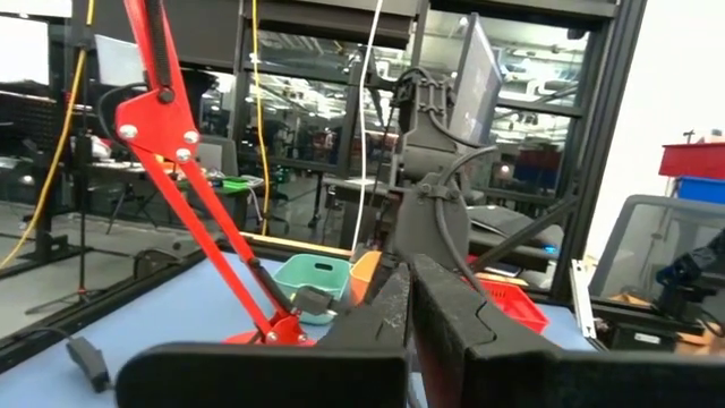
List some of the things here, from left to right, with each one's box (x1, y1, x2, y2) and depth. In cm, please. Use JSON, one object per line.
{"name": "black monitor", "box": [0, 16, 50, 86], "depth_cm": 205.4}
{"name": "red desk lamp arm", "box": [116, 0, 297, 339], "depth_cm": 25.4}
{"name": "orange plastic basket", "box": [479, 278, 549, 334], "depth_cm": 65.7}
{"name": "gray mesh office chair", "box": [589, 195, 725, 311], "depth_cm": 123.6}
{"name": "red plastic bin", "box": [659, 143, 725, 179], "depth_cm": 185.5}

